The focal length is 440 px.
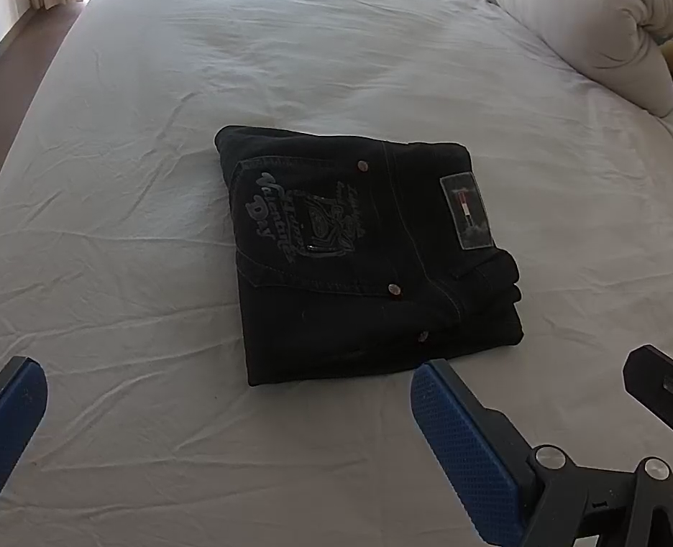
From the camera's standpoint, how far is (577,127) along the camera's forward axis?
725 mm

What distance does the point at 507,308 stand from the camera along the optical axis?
38.0 centimetres

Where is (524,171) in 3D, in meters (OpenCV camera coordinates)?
(0.266, -0.132, 0.565)

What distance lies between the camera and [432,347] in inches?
13.66

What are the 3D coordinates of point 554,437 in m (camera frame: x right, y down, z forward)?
(0.196, 0.140, 0.334)

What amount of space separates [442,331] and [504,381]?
0.077 m

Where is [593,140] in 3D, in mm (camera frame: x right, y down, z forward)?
(504, -231, 716)

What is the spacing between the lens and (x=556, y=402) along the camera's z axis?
0.355 meters

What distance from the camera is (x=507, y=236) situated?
0.470 metres

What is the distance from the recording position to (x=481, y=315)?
0.367 metres

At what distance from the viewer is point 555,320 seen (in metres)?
0.412

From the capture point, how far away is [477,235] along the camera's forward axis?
40.6 centimetres

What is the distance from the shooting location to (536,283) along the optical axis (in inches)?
17.22

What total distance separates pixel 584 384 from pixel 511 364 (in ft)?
0.304
